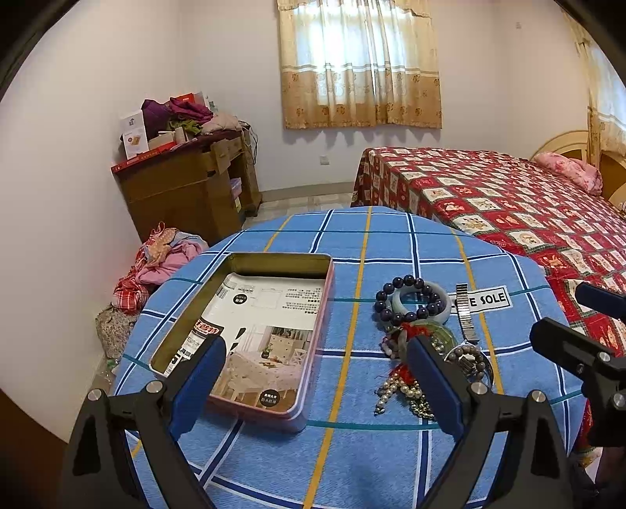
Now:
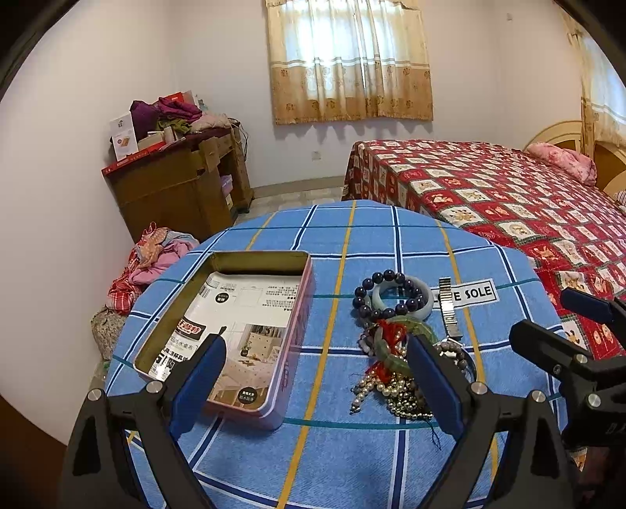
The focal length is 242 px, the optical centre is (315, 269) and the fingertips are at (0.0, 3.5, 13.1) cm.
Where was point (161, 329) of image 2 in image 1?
[178, 329]
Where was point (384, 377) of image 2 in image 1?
[408, 379]
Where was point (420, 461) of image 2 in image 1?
[443, 459]
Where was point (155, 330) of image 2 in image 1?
[172, 330]
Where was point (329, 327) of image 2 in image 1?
[351, 330]
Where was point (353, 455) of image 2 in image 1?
[378, 456]
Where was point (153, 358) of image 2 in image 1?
[169, 359]
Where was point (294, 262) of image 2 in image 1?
[315, 265]
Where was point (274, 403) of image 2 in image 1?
[302, 405]
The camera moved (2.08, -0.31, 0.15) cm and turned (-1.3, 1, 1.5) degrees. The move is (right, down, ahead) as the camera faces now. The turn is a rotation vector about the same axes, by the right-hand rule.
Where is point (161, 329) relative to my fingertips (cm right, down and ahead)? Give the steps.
Same point in image 1: (178, 329)
Lens distortion: too large to triangulate
Depth by eye: about 22.0 cm
Right of the camera: about -17.0 cm
Down from the camera: about 6.6 cm
From the fingertips = (right, down, depth) - fingertips = (-17.0, 6.6, 22.0) - (0.0, 3.5, 13.1) = (-17.0, 3.1, 8.9) cm
Between the fingers? no
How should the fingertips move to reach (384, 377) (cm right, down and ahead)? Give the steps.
Same point in image 1: (408, 379)
Lens distortion: too large to triangulate
Depth by eye: about 18.4 cm
Right of the camera: about 5.8 cm
Down from the camera: about 9.1 cm
From the fingertips = (right, down, depth) - fingertips = (5.8, 9.1, 18.4) - (0.0, 3.5, 13.1) = (5.8, 5.6, 5.3) cm
Between the fingers? no
